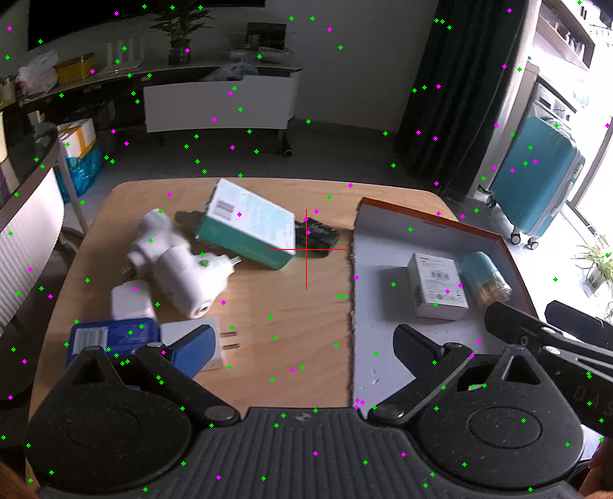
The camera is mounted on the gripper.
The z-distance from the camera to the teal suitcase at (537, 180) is 37.0 inches.
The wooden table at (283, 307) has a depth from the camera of 10.6 inches.
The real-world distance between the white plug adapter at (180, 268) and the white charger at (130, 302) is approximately 2.3 inches.
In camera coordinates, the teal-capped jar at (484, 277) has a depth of 11.2 inches.
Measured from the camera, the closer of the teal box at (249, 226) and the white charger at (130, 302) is the white charger.
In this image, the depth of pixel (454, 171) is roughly 41.4 inches.
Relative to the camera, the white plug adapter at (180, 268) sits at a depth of 8.6 inches.
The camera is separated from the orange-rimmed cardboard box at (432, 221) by 13.4 inches.
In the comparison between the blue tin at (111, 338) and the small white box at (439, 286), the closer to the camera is the blue tin.
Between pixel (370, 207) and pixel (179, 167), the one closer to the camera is pixel (370, 207).
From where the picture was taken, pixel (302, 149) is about 52.0 inches away.
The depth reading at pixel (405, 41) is 43.2 inches.
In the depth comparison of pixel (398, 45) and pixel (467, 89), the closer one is pixel (467, 89).
